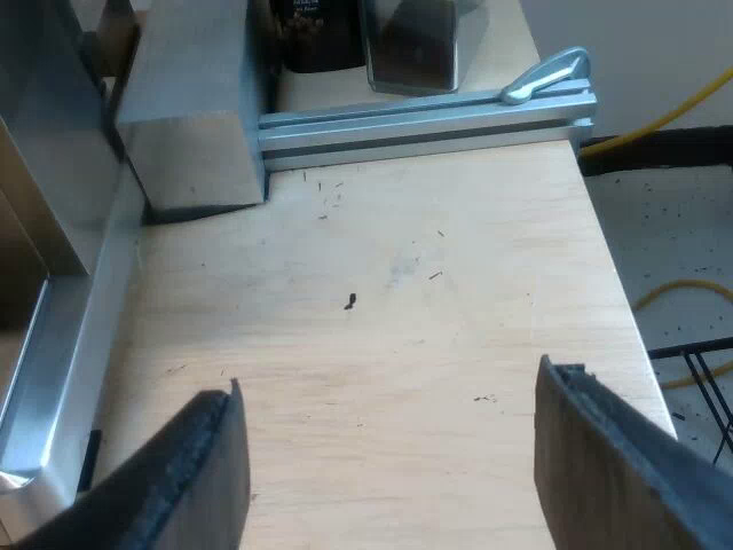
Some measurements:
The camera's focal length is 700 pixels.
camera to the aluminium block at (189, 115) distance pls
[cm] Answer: 44.1 centimeters
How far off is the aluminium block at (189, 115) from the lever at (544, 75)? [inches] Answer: 9.7 inches
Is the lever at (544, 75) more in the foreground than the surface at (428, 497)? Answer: no
